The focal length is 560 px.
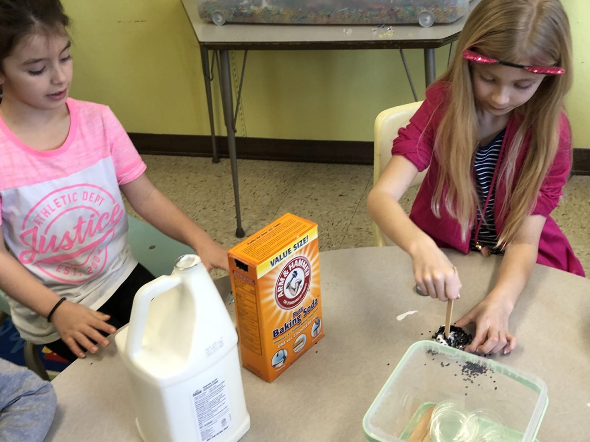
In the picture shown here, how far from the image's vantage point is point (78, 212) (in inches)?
40.4

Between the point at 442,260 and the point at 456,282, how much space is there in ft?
0.16

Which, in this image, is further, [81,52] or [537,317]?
[81,52]

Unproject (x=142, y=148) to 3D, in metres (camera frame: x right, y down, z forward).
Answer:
(-0.83, -0.39, 3.02)

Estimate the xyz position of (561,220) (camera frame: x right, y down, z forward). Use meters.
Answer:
(1.03, 0.00, 2.14)

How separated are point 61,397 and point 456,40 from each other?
1.63 meters

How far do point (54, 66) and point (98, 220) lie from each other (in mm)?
290

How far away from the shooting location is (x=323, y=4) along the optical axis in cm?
199

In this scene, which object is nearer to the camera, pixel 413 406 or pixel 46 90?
pixel 413 406

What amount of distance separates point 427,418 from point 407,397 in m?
0.03

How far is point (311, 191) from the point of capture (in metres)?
2.51

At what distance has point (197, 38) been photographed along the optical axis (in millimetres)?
1957

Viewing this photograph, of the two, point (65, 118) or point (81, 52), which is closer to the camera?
point (65, 118)

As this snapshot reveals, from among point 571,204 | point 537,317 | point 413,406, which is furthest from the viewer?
point 571,204

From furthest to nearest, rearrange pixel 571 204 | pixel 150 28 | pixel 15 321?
pixel 150 28, pixel 571 204, pixel 15 321

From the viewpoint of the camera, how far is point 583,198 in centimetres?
226

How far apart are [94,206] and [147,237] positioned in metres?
0.35

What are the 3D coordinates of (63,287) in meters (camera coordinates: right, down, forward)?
(-0.45, 0.13, 1.08)

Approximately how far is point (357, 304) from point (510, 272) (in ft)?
0.78

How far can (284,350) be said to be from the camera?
722 mm

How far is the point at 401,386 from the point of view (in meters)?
0.63

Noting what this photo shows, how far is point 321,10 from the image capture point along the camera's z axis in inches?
78.9

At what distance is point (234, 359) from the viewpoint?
596mm
